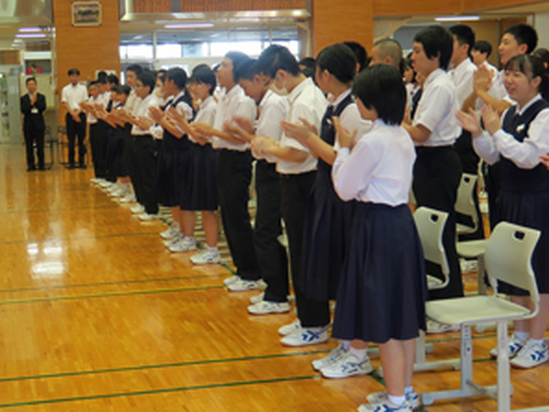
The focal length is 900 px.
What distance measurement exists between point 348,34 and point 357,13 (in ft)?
1.40

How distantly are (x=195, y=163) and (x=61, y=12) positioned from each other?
31.1 feet

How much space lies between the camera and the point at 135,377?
15.9ft

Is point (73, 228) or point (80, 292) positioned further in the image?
point (73, 228)

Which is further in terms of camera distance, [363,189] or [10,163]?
[10,163]

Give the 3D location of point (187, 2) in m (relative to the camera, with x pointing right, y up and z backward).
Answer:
(-1.69, 3.93, -17.28)

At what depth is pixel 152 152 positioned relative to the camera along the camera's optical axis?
410 inches

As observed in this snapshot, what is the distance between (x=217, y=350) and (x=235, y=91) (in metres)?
2.38

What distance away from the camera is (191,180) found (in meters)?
8.14

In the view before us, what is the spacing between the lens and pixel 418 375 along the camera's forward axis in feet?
15.7

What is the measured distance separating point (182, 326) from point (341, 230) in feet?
4.97

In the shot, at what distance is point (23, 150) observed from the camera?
21147mm

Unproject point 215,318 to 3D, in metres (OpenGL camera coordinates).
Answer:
(-0.40, -0.76, -6.03)

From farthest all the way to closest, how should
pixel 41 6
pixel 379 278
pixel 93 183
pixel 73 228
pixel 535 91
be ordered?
pixel 41 6 → pixel 93 183 → pixel 73 228 → pixel 535 91 → pixel 379 278

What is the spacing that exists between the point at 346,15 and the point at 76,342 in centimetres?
1325

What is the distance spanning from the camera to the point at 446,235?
508cm

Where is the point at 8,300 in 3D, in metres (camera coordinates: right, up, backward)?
(-2.01, -0.71, -6.64)

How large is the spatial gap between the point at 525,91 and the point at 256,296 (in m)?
2.70

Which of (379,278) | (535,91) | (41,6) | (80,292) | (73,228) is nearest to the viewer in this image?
(379,278)

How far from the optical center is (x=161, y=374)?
16.0ft

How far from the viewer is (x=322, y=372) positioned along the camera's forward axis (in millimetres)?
4785

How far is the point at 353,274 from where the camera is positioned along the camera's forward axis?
4.10m

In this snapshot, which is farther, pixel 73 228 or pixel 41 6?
pixel 41 6
